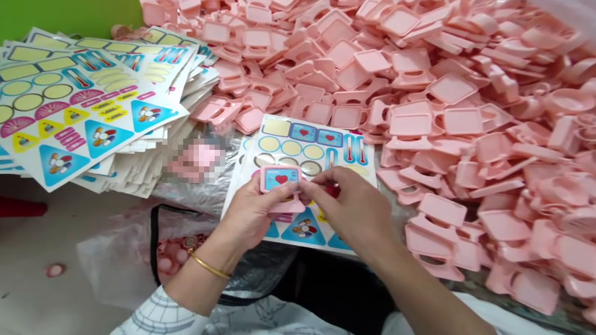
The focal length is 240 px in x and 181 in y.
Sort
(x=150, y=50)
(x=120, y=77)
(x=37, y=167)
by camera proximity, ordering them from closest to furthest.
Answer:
(x=37, y=167), (x=120, y=77), (x=150, y=50)

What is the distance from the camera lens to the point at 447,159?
43.8 cm

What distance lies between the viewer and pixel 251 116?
418 mm

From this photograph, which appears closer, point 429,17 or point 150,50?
point 150,50

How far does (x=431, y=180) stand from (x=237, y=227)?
1.085 feet

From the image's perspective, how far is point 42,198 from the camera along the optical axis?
2.762ft

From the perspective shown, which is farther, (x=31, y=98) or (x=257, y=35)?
(x=257, y=35)

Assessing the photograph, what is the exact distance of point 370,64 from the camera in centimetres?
41.2

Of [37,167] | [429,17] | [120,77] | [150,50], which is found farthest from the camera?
[429,17]

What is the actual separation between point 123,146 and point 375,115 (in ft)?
1.340

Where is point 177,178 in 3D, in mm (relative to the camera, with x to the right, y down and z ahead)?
(-188, 25, 353)

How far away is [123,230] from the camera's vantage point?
46.1 centimetres

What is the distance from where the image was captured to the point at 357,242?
0.898ft

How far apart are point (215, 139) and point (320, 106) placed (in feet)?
0.713

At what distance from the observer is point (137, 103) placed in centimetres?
27.2

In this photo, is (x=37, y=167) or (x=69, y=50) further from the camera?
(x=69, y=50)

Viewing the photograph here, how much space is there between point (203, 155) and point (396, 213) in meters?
0.326

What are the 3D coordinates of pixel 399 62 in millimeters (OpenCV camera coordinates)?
(172, -239, 423)

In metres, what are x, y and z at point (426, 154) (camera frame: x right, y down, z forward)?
(0.205, -0.032, 0.439)

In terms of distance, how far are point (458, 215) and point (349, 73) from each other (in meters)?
0.343

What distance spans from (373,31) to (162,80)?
0.400 m

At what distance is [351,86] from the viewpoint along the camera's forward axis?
0.446 meters

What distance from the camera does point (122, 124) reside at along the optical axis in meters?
0.257
